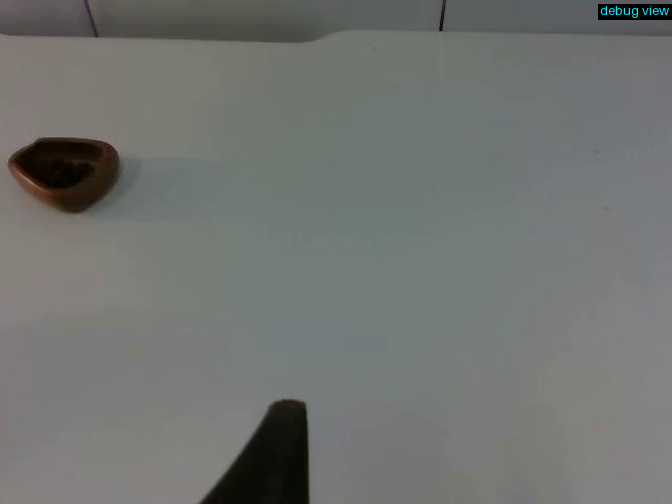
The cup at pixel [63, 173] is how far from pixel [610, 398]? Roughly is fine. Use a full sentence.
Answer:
From pixel [610, 398] to the cup at pixel [63, 173] it is 18 inches.
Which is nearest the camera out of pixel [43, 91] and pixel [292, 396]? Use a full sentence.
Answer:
The nearer to the camera, of pixel [43, 91] and pixel [292, 396], is pixel [292, 396].
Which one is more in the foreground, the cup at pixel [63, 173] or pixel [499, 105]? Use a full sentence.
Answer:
Between the cup at pixel [63, 173] and pixel [499, 105], the one that comes first in depth is the cup at pixel [63, 173].
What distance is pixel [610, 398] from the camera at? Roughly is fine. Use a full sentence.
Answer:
Seen from the camera, pixel [610, 398] lies at a depth of 17 inches.
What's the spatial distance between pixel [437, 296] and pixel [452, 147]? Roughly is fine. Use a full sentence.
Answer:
Pixel [452, 147] lies at a distance from pixel [437, 296] of about 7 inches.
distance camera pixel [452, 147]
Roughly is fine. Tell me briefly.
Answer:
The range from the camera to pixel [452, 147] is 23 inches.
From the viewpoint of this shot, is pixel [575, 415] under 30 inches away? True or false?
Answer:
True
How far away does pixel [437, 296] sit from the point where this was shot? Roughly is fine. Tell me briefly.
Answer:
The distance between the lens and pixel [437, 296] is 19 inches.
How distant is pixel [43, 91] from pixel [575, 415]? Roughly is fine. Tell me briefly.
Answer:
The distance separating pixel [575, 415] and pixel [43, 91] is roughly 23 inches.
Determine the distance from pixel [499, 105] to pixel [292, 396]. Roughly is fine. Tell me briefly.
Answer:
From pixel [499, 105] to pixel [292, 396] it is 15 inches.
